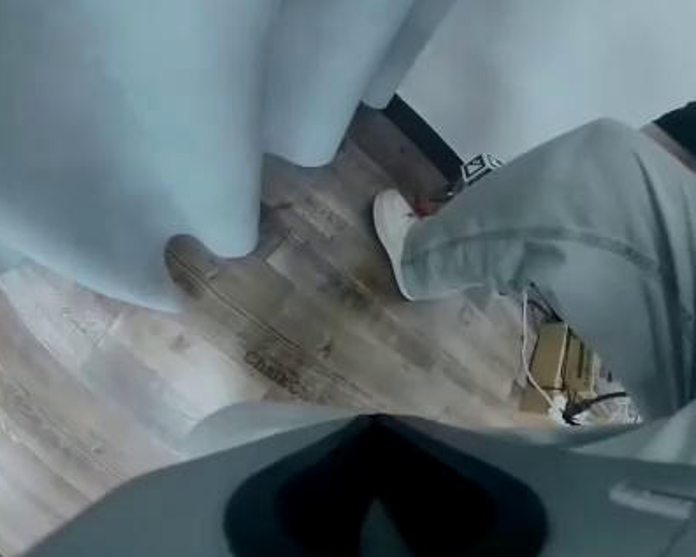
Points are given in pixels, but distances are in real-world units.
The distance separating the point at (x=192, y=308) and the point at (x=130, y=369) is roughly 20cm.
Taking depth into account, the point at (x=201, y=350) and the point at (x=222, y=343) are 5cm apart.
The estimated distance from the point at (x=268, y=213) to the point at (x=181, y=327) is 33cm.
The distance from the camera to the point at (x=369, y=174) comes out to 77cm.
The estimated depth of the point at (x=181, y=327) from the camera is 53cm.
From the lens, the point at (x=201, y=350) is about 54cm away.
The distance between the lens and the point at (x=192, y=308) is 55cm.
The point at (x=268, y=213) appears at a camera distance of 64cm.
